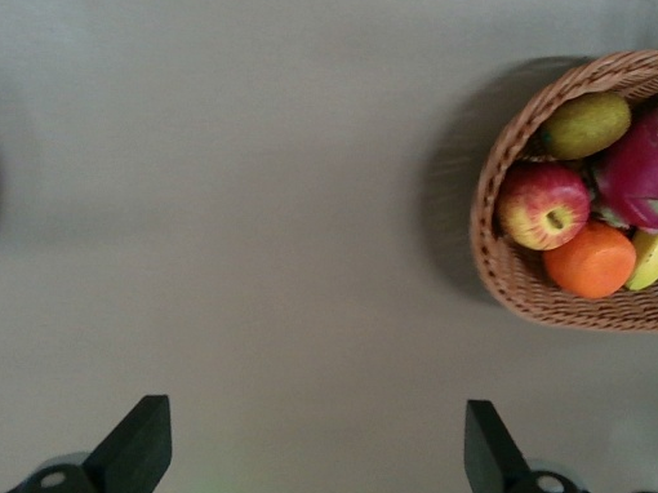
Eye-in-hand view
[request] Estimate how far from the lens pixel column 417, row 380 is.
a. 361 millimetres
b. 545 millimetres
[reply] b.
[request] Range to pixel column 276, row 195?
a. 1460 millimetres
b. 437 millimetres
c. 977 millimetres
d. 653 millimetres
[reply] b.
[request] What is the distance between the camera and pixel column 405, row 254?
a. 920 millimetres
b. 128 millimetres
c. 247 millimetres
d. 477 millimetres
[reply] d.
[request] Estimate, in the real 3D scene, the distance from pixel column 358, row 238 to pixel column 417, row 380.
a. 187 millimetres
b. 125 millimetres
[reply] a.
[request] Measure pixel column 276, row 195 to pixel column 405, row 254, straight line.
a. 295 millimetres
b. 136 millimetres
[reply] b.
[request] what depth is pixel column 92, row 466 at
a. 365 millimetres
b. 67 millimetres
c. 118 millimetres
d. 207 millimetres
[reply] c.
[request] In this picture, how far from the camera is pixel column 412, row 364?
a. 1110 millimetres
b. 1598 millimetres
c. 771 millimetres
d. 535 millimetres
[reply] d.
